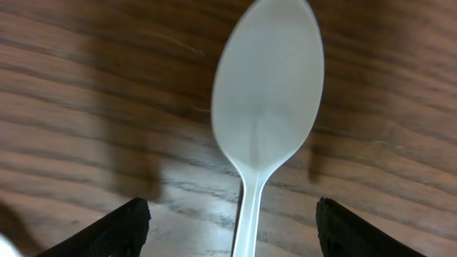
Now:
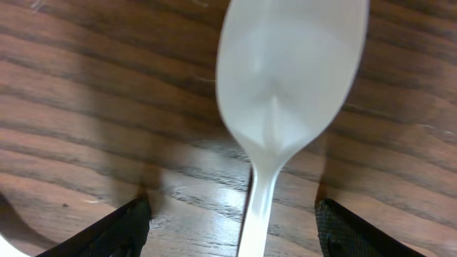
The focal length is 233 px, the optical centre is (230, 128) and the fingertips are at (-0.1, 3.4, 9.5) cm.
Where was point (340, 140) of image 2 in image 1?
[314, 156]
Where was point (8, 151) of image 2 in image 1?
[27, 175]
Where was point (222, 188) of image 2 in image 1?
[216, 200]
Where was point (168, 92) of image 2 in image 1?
[169, 120]
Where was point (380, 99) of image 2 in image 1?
[343, 122]
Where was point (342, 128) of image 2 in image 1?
[315, 146]
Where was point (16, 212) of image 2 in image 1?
[29, 230]
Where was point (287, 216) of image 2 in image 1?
[274, 223]
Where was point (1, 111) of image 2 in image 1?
[25, 140]
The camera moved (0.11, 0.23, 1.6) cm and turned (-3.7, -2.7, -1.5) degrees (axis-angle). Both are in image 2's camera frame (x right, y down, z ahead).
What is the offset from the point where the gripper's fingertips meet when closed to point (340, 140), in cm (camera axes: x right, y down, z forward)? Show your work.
Same point in image 1: (314, 156)
Lens distortion: small
With the camera's turn undone = (314, 156) rotated by (3.7, 2.7, 1.5) degrees = (326, 144)
Shift in x = 326 - 340 = -14 px
Pixels from centre = 326 - 230 = 96 px
Depth = (focal length * move right - pixels from centre * move ahead) / shift = (233 * 0.11 - 96 * 1.6) / (-14) = (25.63 - 153.6) / (-14) = -127.97 / (-14) = 9.1 cm
Right of the camera = (x - centre x) * depth / focal length = (340 - 230) * 9.1 / 233 = 4.3 cm
Down from the camera = (y - centre y) * depth / focal length = (140 - 128) * 9.1 / 233 = 0.5 cm
From the fingertips = (right, down, depth) - fingertips = (4.3, 0.5, 9.1) - (-0.1, 3.4, 9.5) = (4.4, -2.9, -0.4) cm
Would closing now pinch that exact spot? no
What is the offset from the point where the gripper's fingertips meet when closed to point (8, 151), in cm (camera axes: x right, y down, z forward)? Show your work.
Same point in image 1: (27, 175)
Lens distortion: small
With the camera's turn undone = (27, 175) rotated by (3.7, 2.7, 1.5) degrees = (47, 153)
Shift in x = 47 - 8 = 39 px
Pixels from centre = 47 - 230 = -183 px
Depth = (focal length * move right - pixels from centre * move ahead) / shift = (233 * 0.11 - (-183) * 1.6) / 39 = (25.63 - (-292.8)) / 39 = 318.43 / 39 = 8.2 cm
Right of the camera = (x - centre x) * depth / focal length = (8 - 230) * 8.2 / 233 = -7.8 cm
Down from the camera = (y - centre y) * depth / focal length = (151 - 128) * 8.2 / 233 = 0.8 cm
From the fingertips = (right, down, depth) - fingertips = (-7.8, 0.8, 8.2) - (-0.1, 3.4, 9.5) = (-7.7, -2.6, -1.3) cm
Would closing now pinch that exact spot? no
